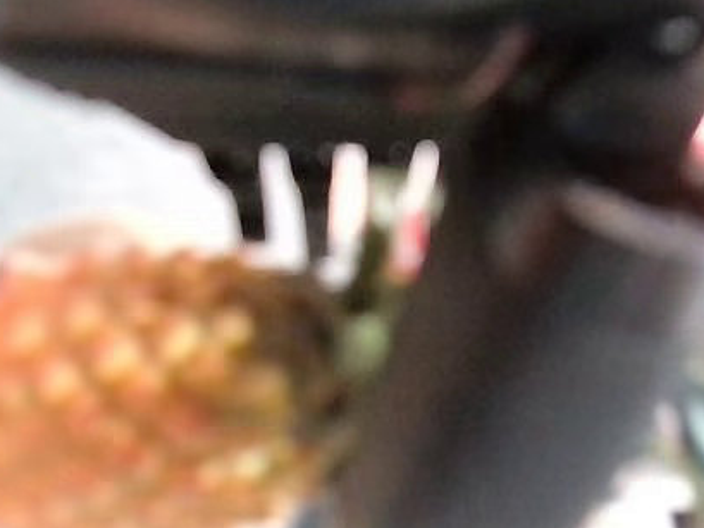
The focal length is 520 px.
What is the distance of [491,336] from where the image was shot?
0.202 ft

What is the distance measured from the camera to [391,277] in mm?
140

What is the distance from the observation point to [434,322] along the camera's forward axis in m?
0.070

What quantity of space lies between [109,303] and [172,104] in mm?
85

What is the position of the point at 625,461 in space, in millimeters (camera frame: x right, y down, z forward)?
(36, 26, 66)

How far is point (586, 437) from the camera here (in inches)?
2.46

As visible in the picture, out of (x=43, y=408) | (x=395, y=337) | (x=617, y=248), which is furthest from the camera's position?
(x=43, y=408)

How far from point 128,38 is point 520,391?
2.18 inches

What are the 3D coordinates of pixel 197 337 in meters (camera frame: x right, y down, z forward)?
(-0.037, 0.018, 0.124)

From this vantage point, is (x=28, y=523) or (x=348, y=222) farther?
(x=348, y=222)

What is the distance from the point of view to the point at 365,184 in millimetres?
139

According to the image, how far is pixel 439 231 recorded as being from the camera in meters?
0.069

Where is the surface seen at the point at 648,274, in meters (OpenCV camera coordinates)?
(0.031, 0.001, 0.054)

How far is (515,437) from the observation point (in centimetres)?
6.4

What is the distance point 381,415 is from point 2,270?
12.8cm

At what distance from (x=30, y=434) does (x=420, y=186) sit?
0.116m

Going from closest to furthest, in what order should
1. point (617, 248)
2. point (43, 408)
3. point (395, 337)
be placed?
1. point (617, 248)
2. point (395, 337)
3. point (43, 408)

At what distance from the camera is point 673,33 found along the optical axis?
5.2 centimetres

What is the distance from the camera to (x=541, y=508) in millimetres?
68

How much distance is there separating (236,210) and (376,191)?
0.037m

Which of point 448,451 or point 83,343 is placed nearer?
point 448,451

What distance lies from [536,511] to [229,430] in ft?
0.245

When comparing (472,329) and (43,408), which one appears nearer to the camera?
(472,329)
